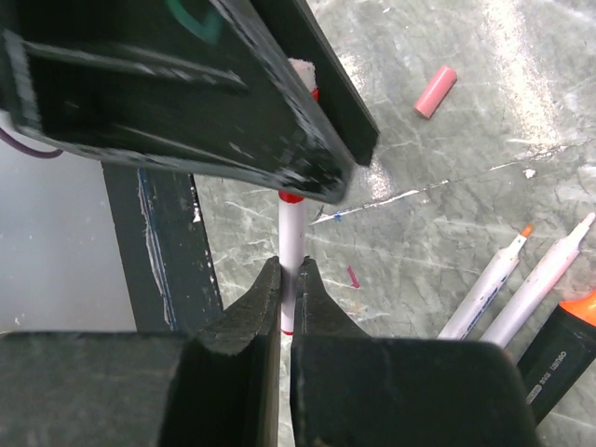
[request] Tell me the gap between the fingertips and the orange cap located at x=582, y=307. Answer in a sentence.
[reply] Measured at the fingertips, my distance to the orange cap located at x=582, y=307 is 16.1 cm.
[request] Forward gap along the gripper's axis between gripper tips and the marker located at x=477, y=302? Answer in a sentence.
[reply] Counting only the direction the gripper points, the marker located at x=477, y=302 is ahead of the jaw tips by 2.2 cm.
[request] how far r the fingers from the orange highlighter located at x=562, y=351
Answer in a sentence.
[reply] From the end effector fingertips to the orange highlighter located at x=562, y=351 it is 16.0 cm.
[request] left or right of the gripper, the marker located at x=477, y=302? Answer in a sentence.
[reply] Relative to the gripper, the marker located at x=477, y=302 is on the right.
